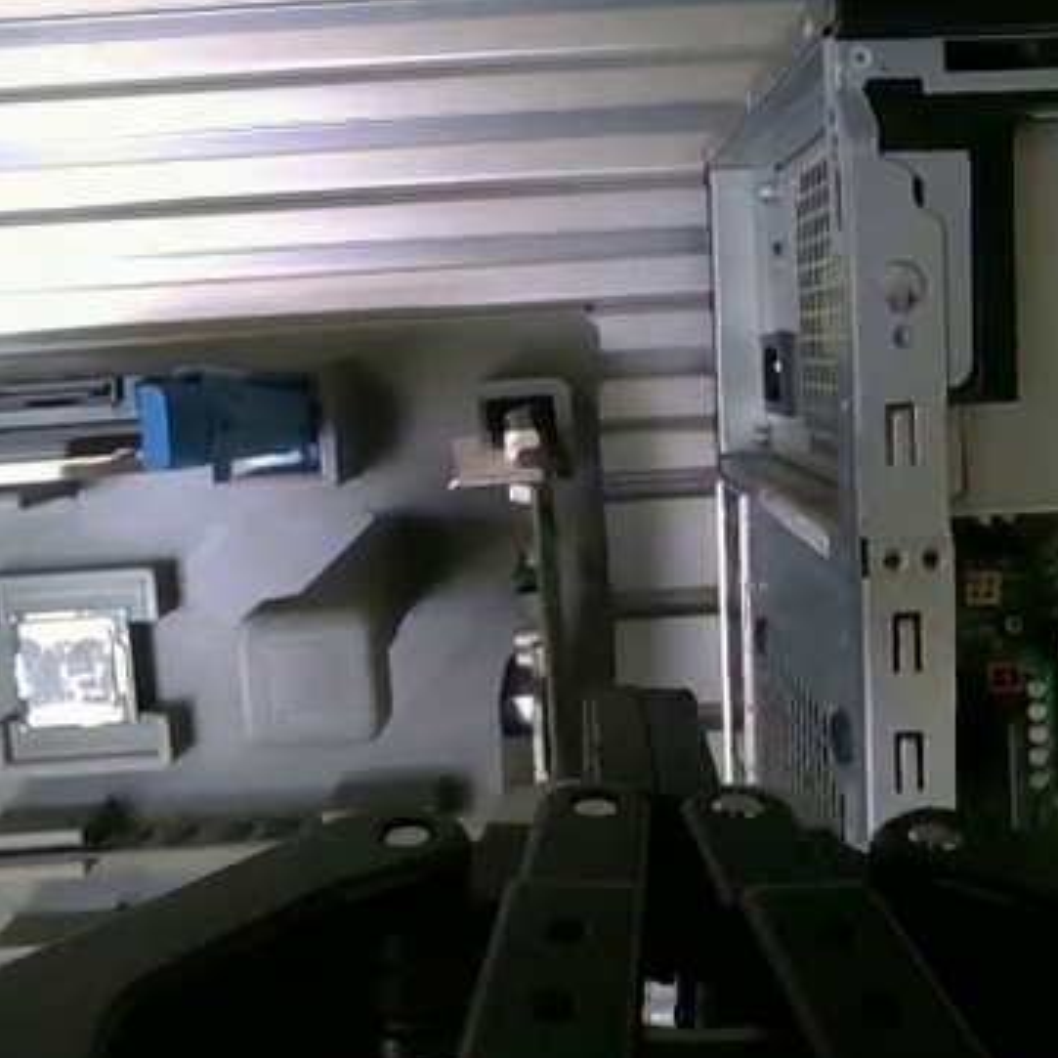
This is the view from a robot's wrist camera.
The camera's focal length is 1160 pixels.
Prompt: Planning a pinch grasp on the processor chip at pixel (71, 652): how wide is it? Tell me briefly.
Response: It's about 3.6 centimeters across.

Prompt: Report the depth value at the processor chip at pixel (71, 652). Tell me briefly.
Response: Close to 36.2 centimeters.

